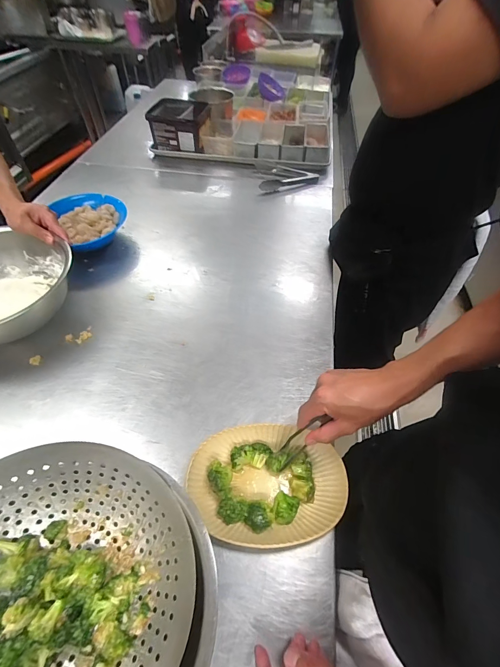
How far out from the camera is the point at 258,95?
4.528 ft

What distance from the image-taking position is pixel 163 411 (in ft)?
1.82

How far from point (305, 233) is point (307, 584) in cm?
77.2

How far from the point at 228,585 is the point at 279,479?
14.6cm

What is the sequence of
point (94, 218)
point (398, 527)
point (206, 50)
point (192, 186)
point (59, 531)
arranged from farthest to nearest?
1. point (206, 50)
2. point (192, 186)
3. point (94, 218)
4. point (59, 531)
5. point (398, 527)

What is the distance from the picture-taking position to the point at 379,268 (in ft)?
2.40

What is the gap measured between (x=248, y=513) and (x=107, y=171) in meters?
1.10

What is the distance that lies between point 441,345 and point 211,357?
0.40 m

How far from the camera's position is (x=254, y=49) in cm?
195.9

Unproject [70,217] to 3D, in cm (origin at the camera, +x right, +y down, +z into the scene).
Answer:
(-43.8, -28.3, 78.7)

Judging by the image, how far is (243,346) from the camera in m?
0.64

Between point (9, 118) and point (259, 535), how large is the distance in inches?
97.35

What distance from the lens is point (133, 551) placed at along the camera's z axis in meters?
0.38

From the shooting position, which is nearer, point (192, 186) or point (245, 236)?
point (245, 236)

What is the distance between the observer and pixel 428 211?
62.9 cm

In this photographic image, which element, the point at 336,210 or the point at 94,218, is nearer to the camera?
the point at 94,218

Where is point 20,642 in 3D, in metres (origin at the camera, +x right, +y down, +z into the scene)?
(-0.231, 0.313, 0.315)

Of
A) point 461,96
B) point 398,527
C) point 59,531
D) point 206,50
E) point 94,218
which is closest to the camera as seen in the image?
point 398,527

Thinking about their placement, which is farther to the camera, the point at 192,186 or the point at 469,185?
the point at 192,186

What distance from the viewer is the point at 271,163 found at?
3.539 ft

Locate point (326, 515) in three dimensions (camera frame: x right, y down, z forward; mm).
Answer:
(106, 254, 429)

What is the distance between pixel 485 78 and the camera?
0.42 meters

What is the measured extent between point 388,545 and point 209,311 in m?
0.52
